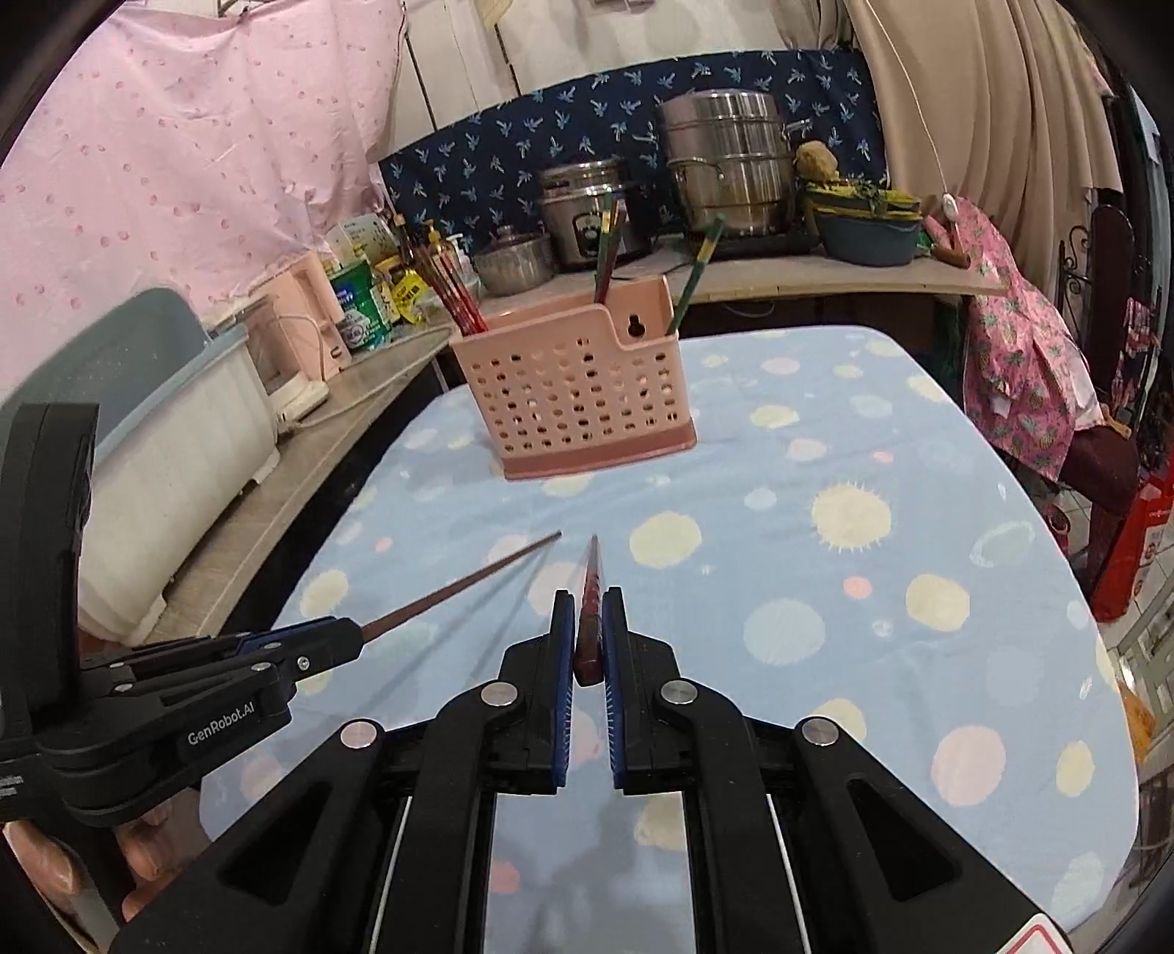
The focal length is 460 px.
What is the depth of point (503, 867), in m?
0.171
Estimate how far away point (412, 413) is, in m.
0.701
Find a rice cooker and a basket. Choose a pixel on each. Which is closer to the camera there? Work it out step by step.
Rice cooker: at (587, 213), depth ≈ 85.8 cm
Basket: at (580, 396), depth ≈ 37.2 cm
Compare the depths: 37.2 < 85.8
Closer: basket
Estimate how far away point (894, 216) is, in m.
0.559
